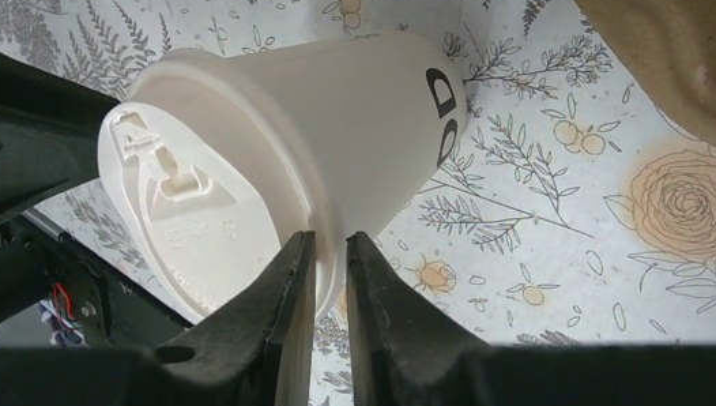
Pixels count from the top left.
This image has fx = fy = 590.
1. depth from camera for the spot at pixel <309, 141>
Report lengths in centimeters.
Approx. 15.1 cm.
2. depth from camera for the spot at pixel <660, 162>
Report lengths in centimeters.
Approx. 20.8 cm.
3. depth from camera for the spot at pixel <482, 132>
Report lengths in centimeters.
Approx. 24.3 cm.
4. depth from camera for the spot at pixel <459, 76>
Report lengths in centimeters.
Approx. 23.6 cm.
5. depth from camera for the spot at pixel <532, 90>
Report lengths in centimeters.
Approx. 22.3 cm.
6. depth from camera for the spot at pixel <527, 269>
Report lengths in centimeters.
Approx. 25.8 cm.
